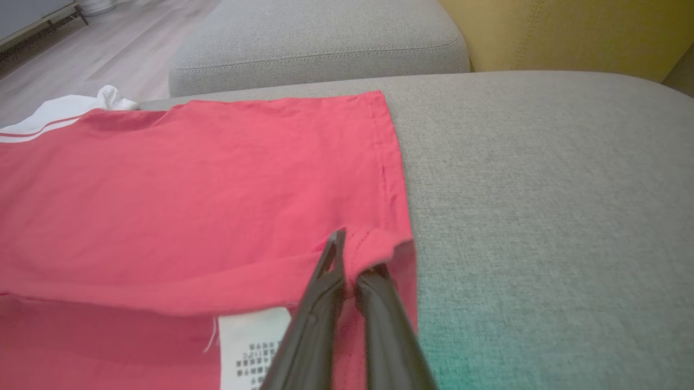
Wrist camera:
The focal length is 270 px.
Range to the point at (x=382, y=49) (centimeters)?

Roughly 43.4 cm from the viewpoint.

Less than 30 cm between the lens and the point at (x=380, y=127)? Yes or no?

yes

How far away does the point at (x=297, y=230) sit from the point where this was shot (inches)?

It's about 5.7 in away.

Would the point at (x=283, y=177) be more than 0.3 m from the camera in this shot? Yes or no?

no

